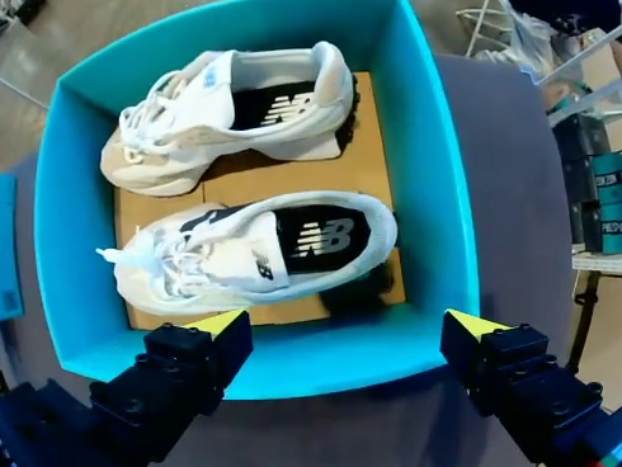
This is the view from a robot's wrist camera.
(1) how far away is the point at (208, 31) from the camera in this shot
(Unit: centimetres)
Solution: 18.0 centimetres
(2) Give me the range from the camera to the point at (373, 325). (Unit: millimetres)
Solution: 232 millimetres
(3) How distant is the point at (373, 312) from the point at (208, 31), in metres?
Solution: 0.324 metres
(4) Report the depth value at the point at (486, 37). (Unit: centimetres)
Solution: 105.5 centimetres
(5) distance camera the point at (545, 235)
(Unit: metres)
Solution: 0.281 metres
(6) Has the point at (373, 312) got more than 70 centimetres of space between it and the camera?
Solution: no
